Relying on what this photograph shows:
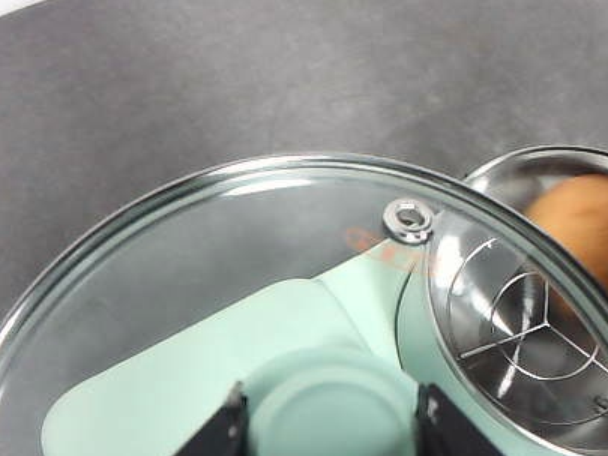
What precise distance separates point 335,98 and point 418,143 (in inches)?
2.81

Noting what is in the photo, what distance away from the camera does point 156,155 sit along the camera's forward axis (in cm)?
49.4

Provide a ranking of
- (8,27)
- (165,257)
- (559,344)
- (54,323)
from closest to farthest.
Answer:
(54,323), (559,344), (165,257), (8,27)

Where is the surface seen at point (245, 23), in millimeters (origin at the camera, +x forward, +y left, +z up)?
(546, 46, 161)

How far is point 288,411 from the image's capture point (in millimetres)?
113

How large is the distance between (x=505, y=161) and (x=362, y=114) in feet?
0.63

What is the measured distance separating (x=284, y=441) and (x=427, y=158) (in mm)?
412

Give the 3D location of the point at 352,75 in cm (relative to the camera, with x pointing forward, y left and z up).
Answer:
(52.8, -3.7, 11.7)

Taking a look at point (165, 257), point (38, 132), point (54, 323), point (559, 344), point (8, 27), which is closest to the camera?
point (54, 323)

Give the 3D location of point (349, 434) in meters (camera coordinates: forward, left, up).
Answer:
(0.111, -0.007, -0.034)

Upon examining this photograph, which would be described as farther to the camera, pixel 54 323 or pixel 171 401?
pixel 171 401

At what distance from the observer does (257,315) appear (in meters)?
0.37

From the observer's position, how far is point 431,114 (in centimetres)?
51.8

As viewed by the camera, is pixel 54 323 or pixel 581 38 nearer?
pixel 54 323

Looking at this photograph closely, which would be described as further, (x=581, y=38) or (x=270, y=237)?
(x=581, y=38)

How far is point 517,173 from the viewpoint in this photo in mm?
344

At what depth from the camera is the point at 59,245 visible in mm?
462

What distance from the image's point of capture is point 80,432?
33.2cm

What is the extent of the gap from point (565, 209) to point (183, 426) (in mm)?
216

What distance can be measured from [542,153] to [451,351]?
0.373 feet

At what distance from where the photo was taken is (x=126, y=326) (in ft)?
1.39

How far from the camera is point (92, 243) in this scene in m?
0.16

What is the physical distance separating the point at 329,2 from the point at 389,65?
76 millimetres
